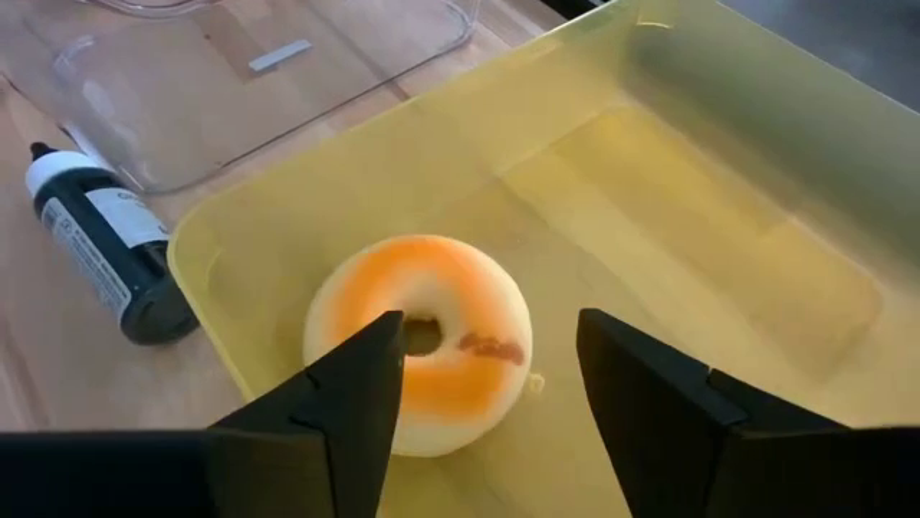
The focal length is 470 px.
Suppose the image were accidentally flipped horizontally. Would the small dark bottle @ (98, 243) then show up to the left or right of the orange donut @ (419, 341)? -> right
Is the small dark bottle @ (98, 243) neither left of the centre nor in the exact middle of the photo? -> no
